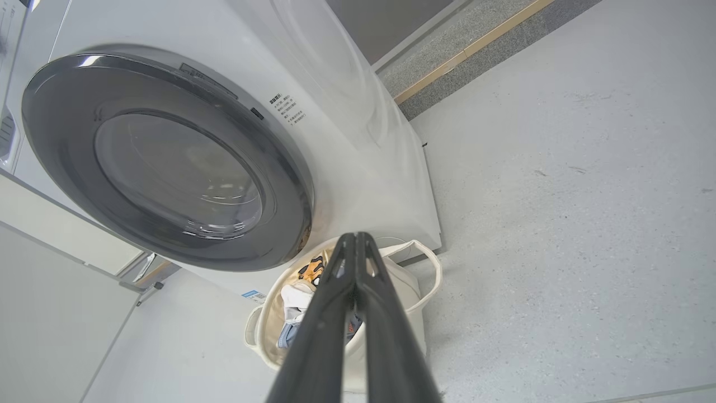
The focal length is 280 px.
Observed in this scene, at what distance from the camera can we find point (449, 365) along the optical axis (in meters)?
0.489

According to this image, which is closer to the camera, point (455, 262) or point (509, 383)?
point (509, 383)

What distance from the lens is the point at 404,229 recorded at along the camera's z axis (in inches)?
22.89

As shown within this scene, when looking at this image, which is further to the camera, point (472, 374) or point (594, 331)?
point (472, 374)

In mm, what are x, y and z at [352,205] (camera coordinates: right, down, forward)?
(-6, 9, 535)

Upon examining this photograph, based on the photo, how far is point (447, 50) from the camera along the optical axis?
987 mm

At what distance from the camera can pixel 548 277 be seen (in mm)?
474

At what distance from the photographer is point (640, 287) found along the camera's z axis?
0.384 m

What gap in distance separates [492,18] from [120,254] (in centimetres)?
292.8

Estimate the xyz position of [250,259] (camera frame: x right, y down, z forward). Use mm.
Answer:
(-231, 131, 614)

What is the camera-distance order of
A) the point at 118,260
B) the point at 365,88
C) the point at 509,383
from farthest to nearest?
the point at 118,260 → the point at 365,88 → the point at 509,383

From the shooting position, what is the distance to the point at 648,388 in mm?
318

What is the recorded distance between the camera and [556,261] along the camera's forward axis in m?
0.482

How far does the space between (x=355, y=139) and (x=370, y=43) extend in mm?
938

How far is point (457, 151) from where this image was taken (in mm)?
823

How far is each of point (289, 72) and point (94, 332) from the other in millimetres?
2317

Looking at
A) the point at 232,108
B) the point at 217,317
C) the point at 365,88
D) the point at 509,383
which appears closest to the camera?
the point at 232,108

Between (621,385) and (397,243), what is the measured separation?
403mm

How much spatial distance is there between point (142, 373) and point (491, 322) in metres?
1.714

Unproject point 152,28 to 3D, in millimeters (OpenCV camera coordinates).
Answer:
(-250, -214, 331)

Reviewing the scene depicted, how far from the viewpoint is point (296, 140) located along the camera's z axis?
1.429 ft

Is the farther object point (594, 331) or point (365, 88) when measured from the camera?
point (365, 88)

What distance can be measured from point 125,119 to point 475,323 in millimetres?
692
